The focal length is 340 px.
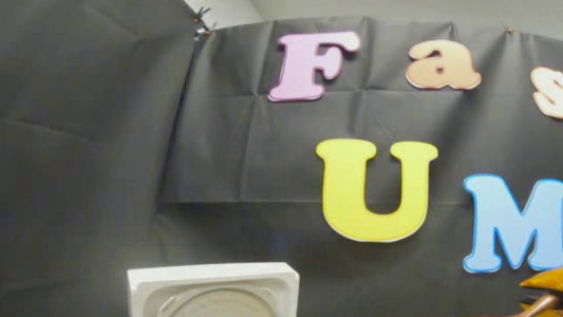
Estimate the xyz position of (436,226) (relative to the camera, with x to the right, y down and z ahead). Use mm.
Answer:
(464, 223, 912)

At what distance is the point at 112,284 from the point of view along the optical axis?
0.838 metres

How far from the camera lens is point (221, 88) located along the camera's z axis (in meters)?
1.274

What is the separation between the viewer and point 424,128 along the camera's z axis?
1033 mm

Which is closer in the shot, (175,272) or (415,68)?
(175,272)

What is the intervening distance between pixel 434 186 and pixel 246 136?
647 mm

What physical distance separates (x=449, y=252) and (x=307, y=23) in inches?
44.94

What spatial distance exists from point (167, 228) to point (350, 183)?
2.081ft

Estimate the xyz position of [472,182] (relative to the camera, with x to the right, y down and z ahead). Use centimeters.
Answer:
(58.7, 6.2, 92.5)

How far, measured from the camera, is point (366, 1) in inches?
100.34

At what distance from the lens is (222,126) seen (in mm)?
1200

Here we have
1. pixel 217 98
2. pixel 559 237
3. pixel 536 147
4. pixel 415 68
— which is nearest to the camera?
pixel 559 237

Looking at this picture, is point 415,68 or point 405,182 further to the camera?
point 415,68

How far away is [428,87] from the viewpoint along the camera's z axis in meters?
1.086

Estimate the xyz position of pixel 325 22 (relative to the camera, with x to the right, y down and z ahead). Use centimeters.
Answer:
(14.1, -65.3, 131.1)

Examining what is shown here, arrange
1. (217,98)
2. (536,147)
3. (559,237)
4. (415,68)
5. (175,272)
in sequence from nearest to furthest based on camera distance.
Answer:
(175,272) → (559,237) → (536,147) → (415,68) → (217,98)

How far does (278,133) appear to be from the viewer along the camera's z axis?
1.143 metres

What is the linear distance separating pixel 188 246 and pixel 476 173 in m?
0.971

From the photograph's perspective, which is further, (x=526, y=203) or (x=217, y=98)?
(x=217, y=98)

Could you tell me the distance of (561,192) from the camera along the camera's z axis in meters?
0.823

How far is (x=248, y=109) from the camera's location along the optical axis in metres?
1.208

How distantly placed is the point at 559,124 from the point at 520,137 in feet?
0.633

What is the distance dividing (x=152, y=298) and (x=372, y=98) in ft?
3.218
